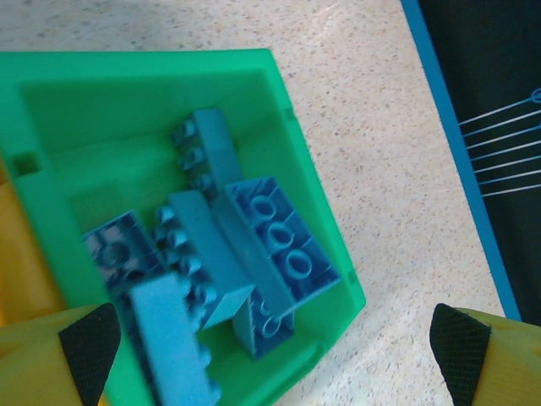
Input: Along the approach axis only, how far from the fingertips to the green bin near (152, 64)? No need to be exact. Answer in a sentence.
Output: The remaining forward travel before the fingers are even with the green bin near (152, 64) is 0.07 m.
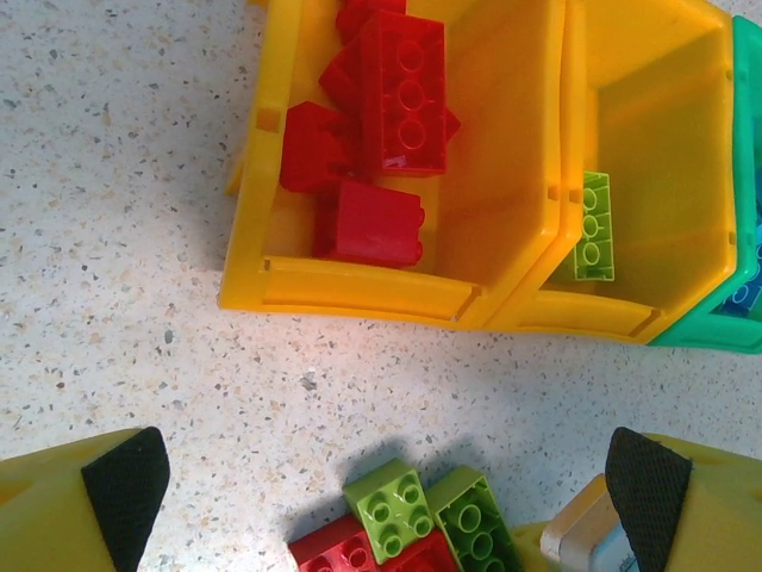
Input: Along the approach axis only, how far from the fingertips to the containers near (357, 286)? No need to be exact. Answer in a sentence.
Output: The remaining forward travel before the fingers are even with the containers near (357, 286) is 0.10 m.
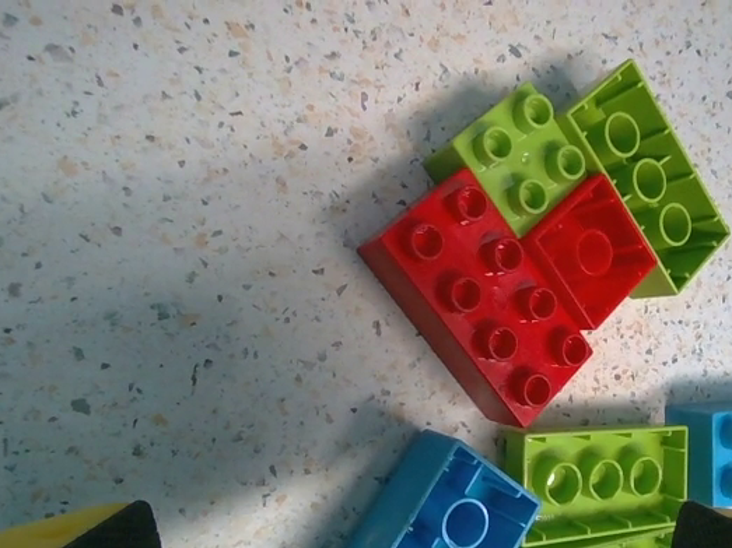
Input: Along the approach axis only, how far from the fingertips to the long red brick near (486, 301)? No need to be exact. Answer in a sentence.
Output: The remaining forward travel before the fingers are even with the long red brick near (486, 301) is 0.06 m.
